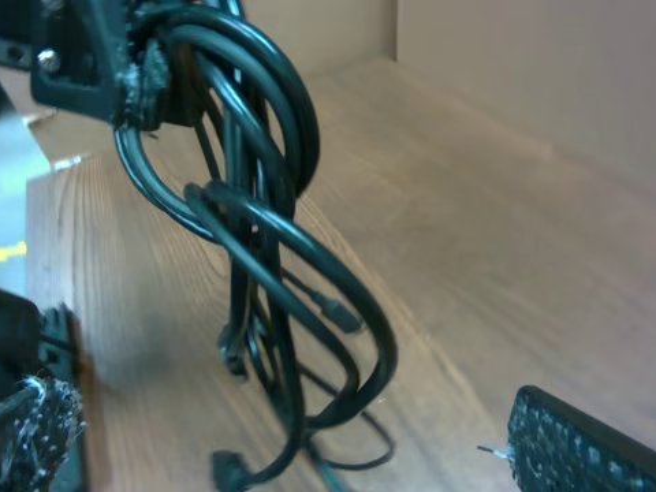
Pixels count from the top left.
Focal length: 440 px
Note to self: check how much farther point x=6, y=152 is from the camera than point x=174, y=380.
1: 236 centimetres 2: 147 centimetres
1
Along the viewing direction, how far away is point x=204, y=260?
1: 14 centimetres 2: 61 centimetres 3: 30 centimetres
2
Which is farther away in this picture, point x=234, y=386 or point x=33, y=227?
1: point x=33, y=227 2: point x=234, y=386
1
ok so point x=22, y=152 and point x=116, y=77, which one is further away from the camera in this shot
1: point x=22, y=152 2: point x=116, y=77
1
